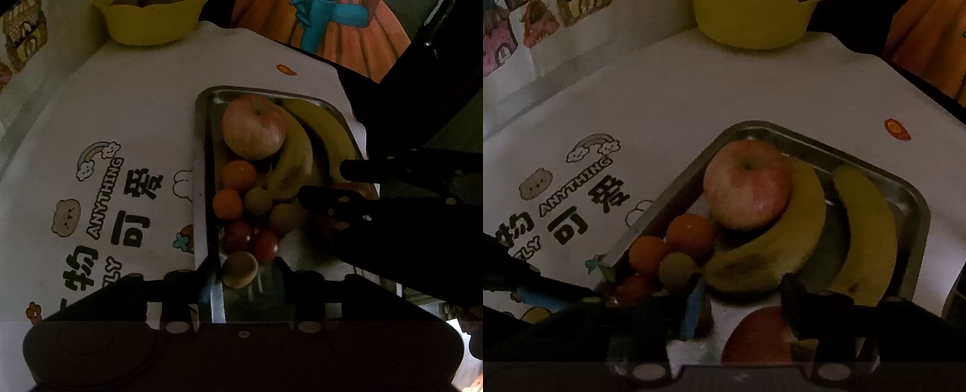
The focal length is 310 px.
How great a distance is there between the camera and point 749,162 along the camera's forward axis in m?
0.217

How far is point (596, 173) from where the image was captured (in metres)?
0.278

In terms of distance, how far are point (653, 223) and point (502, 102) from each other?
278 mm

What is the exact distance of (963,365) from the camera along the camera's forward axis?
0.044 meters

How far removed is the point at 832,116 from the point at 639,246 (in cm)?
25.3

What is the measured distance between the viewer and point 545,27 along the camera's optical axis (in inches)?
11.55

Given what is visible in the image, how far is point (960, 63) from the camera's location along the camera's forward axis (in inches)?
18.79

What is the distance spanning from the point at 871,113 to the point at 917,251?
200 millimetres

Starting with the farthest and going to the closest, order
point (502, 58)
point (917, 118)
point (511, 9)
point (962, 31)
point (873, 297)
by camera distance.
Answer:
1. point (962, 31)
2. point (917, 118)
3. point (502, 58)
4. point (511, 9)
5. point (873, 297)

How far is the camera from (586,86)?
370 mm

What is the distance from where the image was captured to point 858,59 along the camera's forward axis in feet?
1.390

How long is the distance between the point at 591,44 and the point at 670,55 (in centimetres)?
11.5

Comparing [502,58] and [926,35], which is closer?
[502,58]

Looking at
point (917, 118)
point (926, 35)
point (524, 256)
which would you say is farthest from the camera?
point (926, 35)

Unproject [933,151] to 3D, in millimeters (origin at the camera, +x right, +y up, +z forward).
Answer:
(243, 53, 308)

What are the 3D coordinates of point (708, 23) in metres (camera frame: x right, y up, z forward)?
(-0.025, 0.241, 0.393)

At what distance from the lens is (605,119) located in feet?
1.069

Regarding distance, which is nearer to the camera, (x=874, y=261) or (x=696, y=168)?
(x=874, y=261)

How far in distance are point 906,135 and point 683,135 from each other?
25.5cm

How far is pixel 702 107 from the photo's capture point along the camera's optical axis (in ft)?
1.106

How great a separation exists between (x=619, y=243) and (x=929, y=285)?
245 mm

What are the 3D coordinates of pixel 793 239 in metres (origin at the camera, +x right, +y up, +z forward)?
(0.045, -0.029, 0.203)

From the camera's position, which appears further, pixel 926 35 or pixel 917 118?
pixel 926 35
